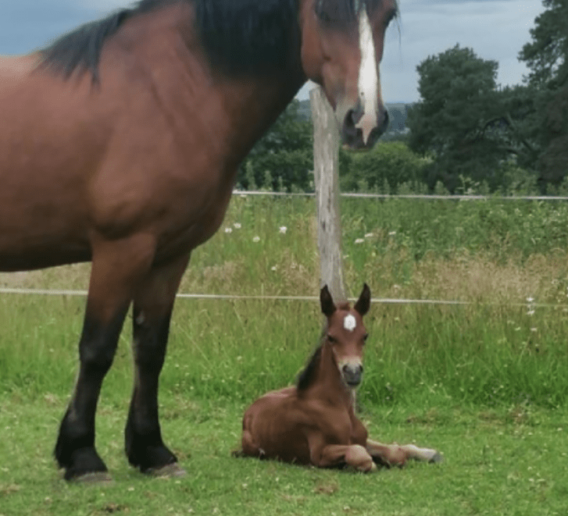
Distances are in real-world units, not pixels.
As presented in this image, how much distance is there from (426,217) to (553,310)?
2467 millimetres

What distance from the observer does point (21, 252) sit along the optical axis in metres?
4.92

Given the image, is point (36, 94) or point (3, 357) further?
point (3, 357)

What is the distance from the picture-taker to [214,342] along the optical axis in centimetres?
777

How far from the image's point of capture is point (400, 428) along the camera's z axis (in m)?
6.74

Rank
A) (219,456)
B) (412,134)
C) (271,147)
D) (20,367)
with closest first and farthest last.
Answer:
(219,456) < (20,367) < (271,147) < (412,134)

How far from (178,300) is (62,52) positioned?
135 inches

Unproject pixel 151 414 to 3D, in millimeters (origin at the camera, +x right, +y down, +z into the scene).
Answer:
(-629, 749, 5311)

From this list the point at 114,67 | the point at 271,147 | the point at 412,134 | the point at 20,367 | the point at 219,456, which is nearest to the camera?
the point at 114,67

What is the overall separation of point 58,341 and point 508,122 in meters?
50.2

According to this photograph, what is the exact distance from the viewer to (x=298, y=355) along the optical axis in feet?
24.6

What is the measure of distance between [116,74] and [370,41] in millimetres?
1154

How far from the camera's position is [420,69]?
6597cm

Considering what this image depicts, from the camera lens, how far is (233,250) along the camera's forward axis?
8783 mm

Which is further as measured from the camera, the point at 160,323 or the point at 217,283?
the point at 217,283

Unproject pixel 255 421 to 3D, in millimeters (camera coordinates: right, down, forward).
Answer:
(-146, 825, 5629)

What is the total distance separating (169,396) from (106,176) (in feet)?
9.87

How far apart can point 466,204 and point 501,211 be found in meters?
0.75

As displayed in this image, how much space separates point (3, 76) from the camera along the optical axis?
4.99 meters

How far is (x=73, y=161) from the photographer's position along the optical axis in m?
4.73

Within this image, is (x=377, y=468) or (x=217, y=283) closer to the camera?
(x=377, y=468)

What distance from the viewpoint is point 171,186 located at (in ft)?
15.4

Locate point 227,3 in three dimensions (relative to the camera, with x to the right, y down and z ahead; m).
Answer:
(-0.24, -1.11, 4.85)
